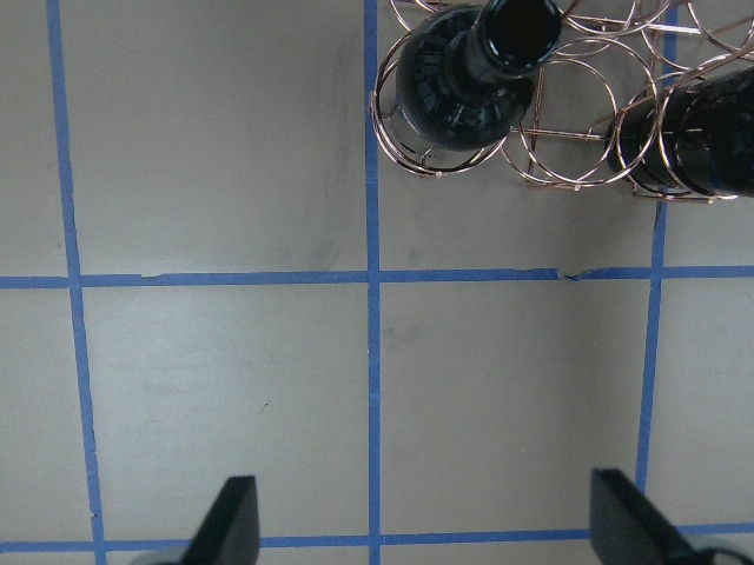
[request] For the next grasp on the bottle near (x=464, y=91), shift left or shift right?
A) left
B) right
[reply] B)
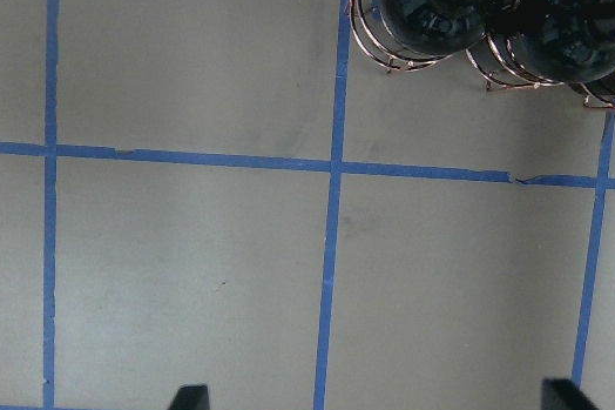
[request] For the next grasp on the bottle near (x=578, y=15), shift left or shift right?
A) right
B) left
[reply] A)
